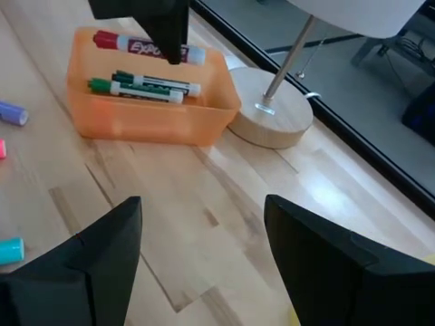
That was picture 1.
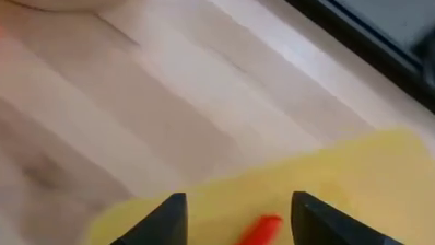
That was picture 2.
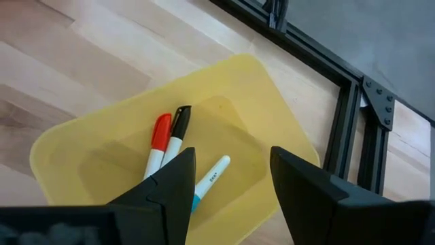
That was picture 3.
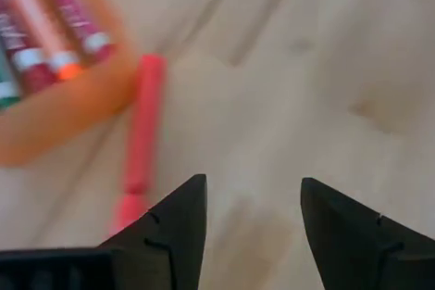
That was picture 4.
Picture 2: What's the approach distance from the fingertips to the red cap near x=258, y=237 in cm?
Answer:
8.8cm
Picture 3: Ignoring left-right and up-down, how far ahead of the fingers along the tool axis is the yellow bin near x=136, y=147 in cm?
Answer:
9.4cm
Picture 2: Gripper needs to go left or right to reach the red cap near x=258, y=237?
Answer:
Right
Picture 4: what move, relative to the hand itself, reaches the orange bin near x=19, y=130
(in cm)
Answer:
12.6cm left, 0.3cm up, 5.8cm forward
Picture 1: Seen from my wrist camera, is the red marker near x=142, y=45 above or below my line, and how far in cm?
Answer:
6.1cm up
